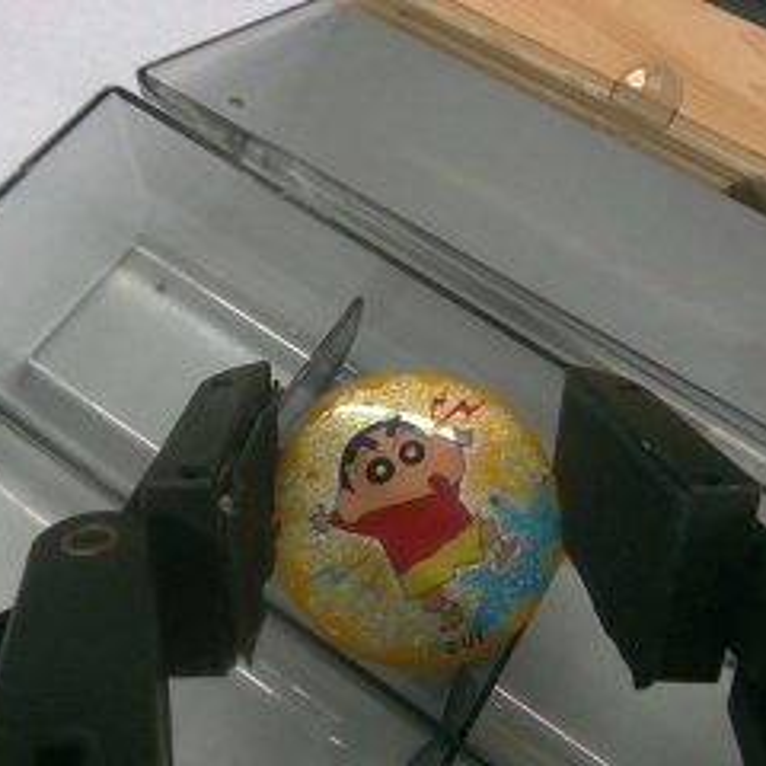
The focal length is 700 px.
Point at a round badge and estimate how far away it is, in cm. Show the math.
Pixel: (416, 486)
Endpoints: (410, 375), (424, 665)
Apparent span = sqrt((424 - 410)^2 + (665 - 375)^2) = 290 px
True span: about 3.6 cm
Distance from the camera = focal length * true span / apparent span = 700 * 3.6 / 290 = 8.7 cm
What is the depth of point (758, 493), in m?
0.067
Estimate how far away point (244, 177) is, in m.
0.138
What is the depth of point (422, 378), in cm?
9.4
